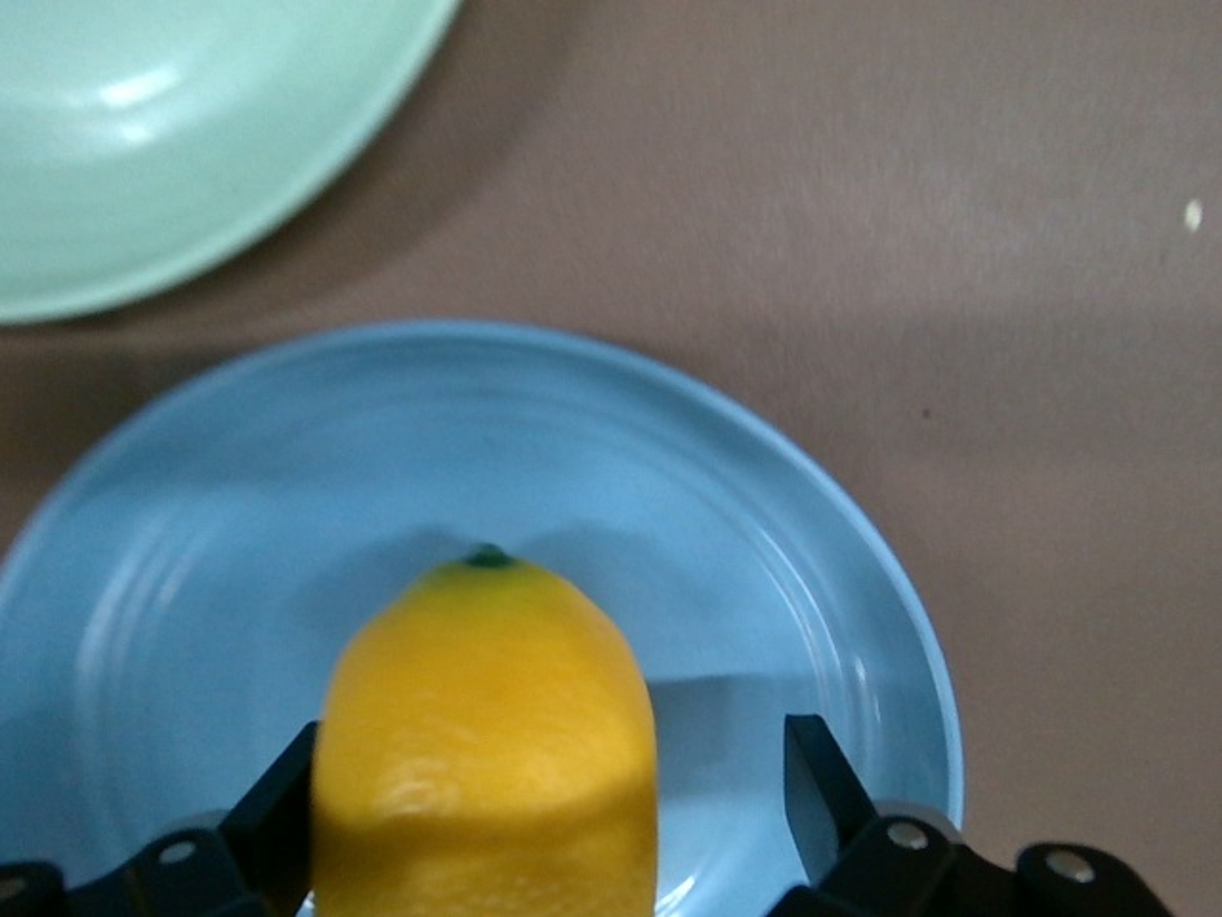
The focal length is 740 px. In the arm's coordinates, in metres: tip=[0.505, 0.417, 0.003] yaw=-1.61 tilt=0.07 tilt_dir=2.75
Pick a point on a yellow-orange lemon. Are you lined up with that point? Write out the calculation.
Yellow-orange lemon: pixel (487, 746)
Going straight down, the gripper lands at: (570, 706)
Offset right in the image ≈ -0.007 m
Offset up in the image ≈ 0.026 m (measured in the arm's xy plane; from this camera angle, the point appears below the landing spot)
Image right, in the arm's axes = (cos(yaw), sin(yaw)) = (cos(-1.61), sin(-1.61)) = (-0.039, -0.999)
Image up, in the arm's axes = (-sin(yaw), cos(yaw)) = (0.999, -0.039)
Move = offset right · image right + offset up · image up = -0.007 · (-0.039, -0.999) + 0.026 · (0.999, -0.039) = (0.026, 0.006) m
Goal = tip + move = (0.505, 0.417) + (0.026, 0.006) = (0.531, 0.423) m
Length of the move = √(0.026² + 0.006²) = 0.027 m
Lined up (within 0.02 m)? 0.027 ≥ 0.02, so no
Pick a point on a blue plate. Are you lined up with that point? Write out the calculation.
Blue plate: pixel (669, 478)
Going straight down, the gripper lands at: (570, 706)
Offset right in the image ≈ 0.023 m
Offset up in the image ≈ 0.056 m
Image right, in the arm's axes = (cos(yaw), sin(yaw)) = (cos(-1.61), sin(-1.61)) = (-0.039, -0.999)
Image up, in the arm's axes = (-sin(yaw), cos(yaw)) = (0.999, -0.039)
Move = offset right · image right + offset up · image up = 0.023 · (-0.039, -0.999) + 0.056 · (0.999, -0.039) = (0.055, -0.025) m
Goal = tip + move = (0.505, 0.417) + (0.055, -0.025) = (0.560, 0.392) m
Length of the move = √(0.055² + (-0.025)²) = 0.060 m
Lined up (within 0.02 m)? 0.060 ≥ 0.02, so no
